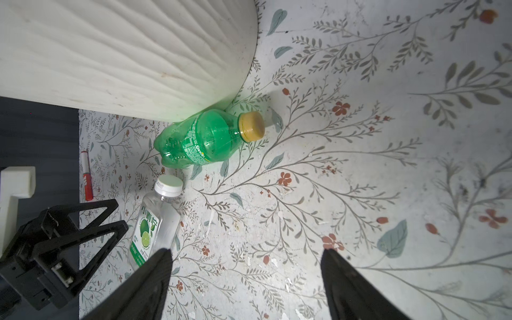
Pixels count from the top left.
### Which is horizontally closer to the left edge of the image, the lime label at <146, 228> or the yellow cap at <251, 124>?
the lime label

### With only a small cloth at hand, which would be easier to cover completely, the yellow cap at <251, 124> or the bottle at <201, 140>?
the yellow cap

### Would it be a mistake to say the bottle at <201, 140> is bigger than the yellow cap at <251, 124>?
no

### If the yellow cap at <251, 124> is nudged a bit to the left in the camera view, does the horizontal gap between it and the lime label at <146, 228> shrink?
yes

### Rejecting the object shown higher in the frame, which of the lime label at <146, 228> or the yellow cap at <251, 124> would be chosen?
the lime label

